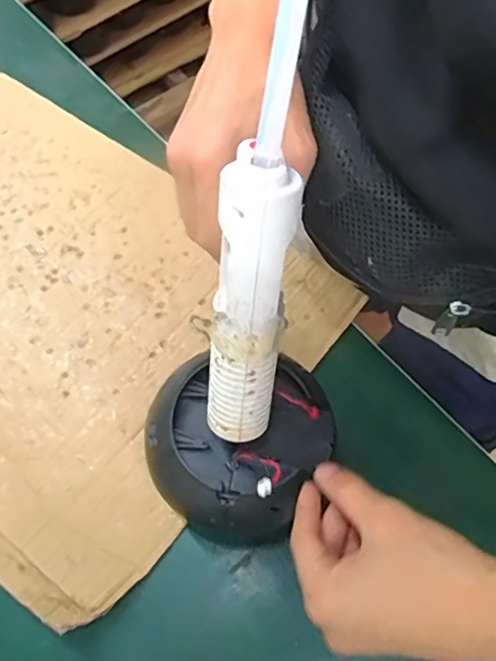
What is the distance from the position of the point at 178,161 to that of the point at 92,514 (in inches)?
10.52

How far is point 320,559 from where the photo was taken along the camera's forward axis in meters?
0.292

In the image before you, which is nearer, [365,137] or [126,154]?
[365,137]

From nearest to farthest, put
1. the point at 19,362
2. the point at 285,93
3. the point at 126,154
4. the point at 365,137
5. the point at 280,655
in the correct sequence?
the point at 285,93
the point at 365,137
the point at 280,655
the point at 19,362
the point at 126,154

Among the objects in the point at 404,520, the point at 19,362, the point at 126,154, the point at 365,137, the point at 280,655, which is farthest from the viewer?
the point at 126,154

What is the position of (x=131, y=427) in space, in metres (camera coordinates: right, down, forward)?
(-0.095, 0.079, 0.465)

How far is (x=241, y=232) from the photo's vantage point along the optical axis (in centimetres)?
26.6

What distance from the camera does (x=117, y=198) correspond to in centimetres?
57.4

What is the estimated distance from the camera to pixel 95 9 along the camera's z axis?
139.3 centimetres

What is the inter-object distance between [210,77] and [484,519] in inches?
13.49

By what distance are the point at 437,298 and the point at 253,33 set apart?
7.26 inches

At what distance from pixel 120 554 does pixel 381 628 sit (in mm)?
218

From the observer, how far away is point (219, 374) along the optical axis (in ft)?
1.063

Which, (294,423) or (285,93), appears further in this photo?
(294,423)

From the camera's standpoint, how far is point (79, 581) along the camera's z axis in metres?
0.399

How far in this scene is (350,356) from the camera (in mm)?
491

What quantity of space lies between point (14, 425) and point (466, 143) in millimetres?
386

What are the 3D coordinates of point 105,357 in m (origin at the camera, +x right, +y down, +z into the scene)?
(-0.122, 0.024, 0.495)

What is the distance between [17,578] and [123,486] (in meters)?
0.095

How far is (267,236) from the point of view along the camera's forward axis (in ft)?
0.865

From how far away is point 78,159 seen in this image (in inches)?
23.82

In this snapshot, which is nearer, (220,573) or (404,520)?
(404,520)

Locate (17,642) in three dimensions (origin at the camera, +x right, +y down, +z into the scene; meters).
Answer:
(-0.165, 0.223, 0.404)
